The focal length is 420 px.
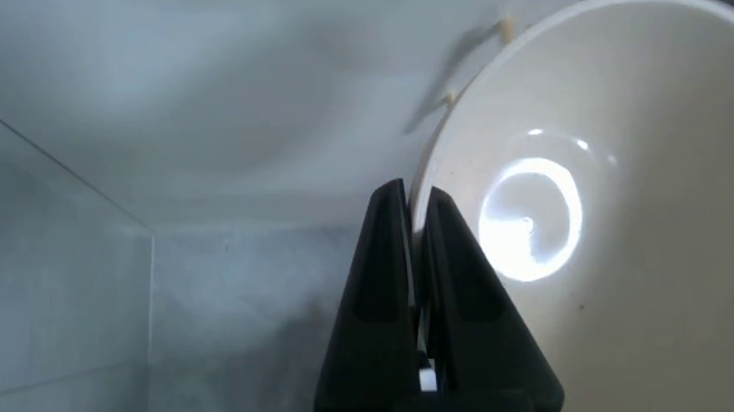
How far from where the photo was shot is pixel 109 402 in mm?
569

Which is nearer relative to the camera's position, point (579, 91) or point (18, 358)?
point (579, 91)

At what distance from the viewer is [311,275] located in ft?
2.684

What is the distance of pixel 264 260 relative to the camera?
0.796m

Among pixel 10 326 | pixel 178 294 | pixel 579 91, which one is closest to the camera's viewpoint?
pixel 579 91

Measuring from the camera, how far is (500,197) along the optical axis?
0.173 meters

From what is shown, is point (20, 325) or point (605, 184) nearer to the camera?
point (605, 184)

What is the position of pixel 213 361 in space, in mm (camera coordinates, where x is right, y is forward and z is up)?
(-280, 757, -286)

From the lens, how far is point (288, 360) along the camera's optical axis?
30.92 inches

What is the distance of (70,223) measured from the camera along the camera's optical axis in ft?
1.475

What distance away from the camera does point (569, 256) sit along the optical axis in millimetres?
182

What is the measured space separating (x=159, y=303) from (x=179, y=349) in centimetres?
9.0

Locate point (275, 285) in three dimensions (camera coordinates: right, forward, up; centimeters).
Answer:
(-17.5, 79.9, -15.4)

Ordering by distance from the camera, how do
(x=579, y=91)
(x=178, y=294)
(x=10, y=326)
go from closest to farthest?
1. (x=579, y=91)
2. (x=10, y=326)
3. (x=178, y=294)

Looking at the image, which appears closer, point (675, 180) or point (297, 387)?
point (675, 180)

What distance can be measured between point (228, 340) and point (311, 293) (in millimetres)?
173

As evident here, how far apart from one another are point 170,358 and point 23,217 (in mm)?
454

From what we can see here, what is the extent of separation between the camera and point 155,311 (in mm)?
741

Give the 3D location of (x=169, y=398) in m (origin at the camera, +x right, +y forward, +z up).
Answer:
(-0.350, 0.730, -0.342)

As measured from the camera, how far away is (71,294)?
46.1 cm

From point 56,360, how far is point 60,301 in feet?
0.202

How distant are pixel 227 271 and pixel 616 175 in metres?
0.719

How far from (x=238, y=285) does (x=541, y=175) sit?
70.3 cm
